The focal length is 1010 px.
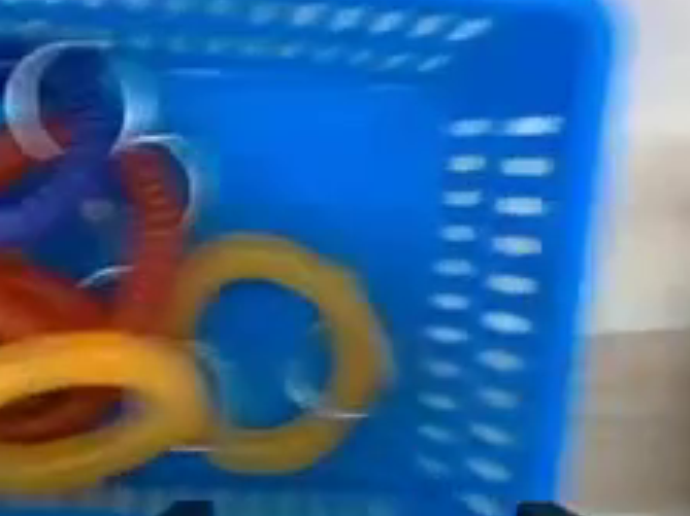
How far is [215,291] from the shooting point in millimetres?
216

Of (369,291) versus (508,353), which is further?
(369,291)

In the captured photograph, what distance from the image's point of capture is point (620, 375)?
236mm

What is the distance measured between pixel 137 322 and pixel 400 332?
0.194ft

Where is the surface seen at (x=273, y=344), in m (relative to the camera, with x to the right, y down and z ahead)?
(-0.016, 0.019, 0.219)

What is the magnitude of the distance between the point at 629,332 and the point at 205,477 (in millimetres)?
102

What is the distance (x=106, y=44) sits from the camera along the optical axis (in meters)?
0.197

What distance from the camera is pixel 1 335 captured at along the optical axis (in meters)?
0.185

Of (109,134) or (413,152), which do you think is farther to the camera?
(413,152)

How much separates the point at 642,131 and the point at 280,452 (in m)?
0.106

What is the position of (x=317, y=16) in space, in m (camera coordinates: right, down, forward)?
(-0.005, -0.041, 0.179)

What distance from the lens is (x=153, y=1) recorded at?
0.173 m

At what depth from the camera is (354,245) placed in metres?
0.220

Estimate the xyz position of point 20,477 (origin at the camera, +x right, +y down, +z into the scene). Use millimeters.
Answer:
(-65, 44, 195)

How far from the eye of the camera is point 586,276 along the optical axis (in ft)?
0.566

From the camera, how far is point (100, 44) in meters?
0.196

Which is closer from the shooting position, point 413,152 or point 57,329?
point 57,329

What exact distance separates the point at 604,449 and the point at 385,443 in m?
0.054

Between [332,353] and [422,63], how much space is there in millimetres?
63

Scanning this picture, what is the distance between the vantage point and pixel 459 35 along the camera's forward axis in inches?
7.28

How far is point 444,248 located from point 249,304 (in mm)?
43
